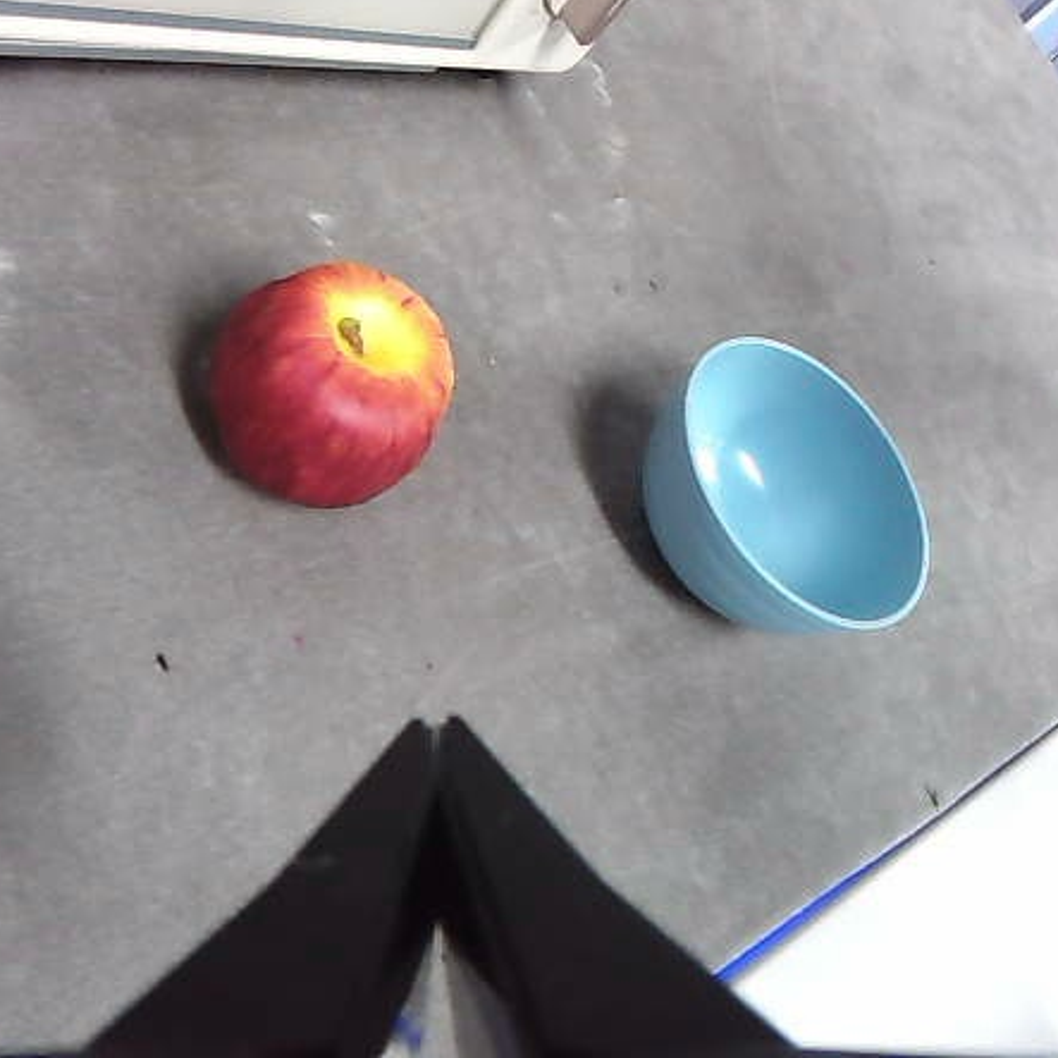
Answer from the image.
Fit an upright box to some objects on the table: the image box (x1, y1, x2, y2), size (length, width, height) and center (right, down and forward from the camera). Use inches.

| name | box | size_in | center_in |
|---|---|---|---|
| red apple | [210, 260, 454, 506] | [2.5, 2.5, 2.6] | [-2.6, -1.5, 13.2] |

